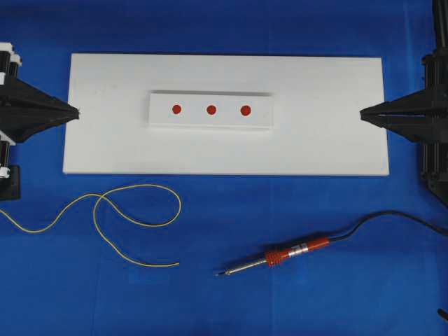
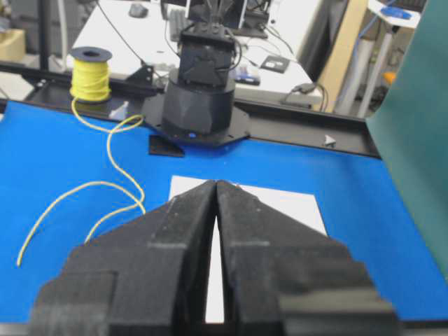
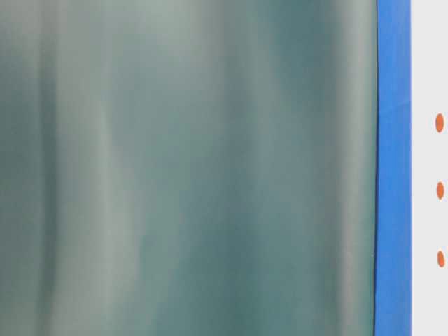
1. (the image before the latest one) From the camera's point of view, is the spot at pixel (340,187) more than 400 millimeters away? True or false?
True.
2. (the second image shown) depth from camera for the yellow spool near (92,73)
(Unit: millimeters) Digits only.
804
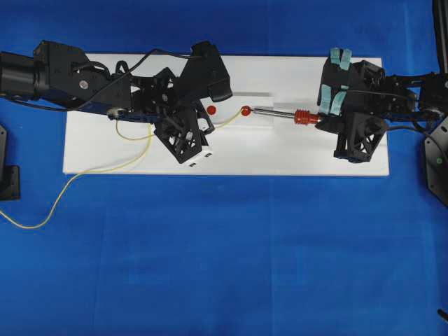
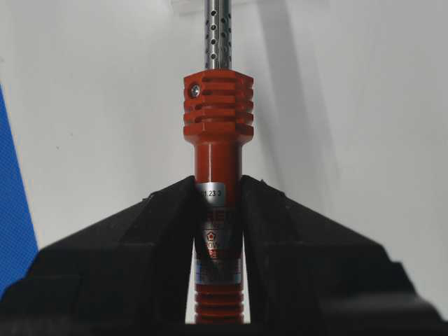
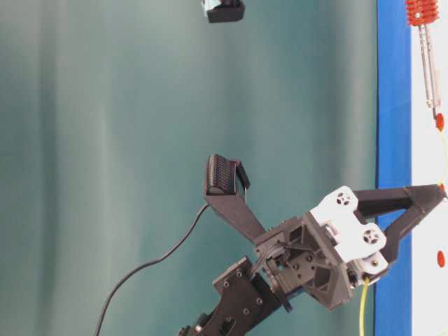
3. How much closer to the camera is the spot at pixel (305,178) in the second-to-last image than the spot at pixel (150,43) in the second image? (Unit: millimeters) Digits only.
1001
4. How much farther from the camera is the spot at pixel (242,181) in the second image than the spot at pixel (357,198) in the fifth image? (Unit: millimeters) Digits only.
470
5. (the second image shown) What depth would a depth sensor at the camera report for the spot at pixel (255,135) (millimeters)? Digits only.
821
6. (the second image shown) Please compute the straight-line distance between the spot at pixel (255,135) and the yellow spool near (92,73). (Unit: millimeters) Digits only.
310
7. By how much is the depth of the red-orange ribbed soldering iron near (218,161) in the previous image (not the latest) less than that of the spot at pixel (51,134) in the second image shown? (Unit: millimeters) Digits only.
551
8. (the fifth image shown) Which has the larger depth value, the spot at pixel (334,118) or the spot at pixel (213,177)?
spot at pixel (334,118)
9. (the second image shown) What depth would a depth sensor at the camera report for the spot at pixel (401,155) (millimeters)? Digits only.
684
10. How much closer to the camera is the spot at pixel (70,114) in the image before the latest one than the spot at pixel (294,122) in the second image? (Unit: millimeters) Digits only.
690
